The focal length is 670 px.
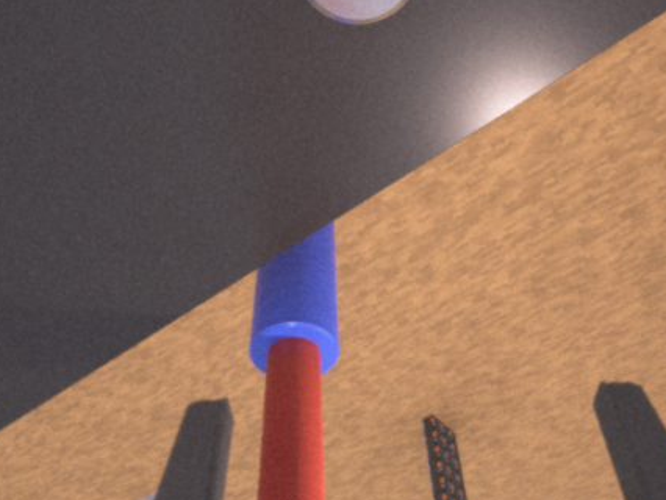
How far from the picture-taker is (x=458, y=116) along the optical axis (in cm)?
52.7

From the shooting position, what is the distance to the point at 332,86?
51.0 centimetres

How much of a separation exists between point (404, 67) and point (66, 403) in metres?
1.85

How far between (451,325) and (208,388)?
2.429 ft

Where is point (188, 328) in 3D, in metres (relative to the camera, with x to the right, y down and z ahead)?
(-0.388, 0.214, 1.841)

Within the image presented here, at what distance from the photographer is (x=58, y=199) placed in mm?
573

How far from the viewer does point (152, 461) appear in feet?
7.38

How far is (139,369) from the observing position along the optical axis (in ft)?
6.38

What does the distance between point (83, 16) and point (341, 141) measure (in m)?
0.20

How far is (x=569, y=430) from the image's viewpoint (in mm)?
2207

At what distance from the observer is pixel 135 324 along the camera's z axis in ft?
2.20

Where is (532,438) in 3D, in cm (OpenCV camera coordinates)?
(68.0, 64.2, 223.1)

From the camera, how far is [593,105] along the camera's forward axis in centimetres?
141.9

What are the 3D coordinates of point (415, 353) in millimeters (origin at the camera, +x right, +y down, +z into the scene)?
(240, 302, 1931)

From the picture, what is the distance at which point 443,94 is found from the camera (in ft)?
1.69
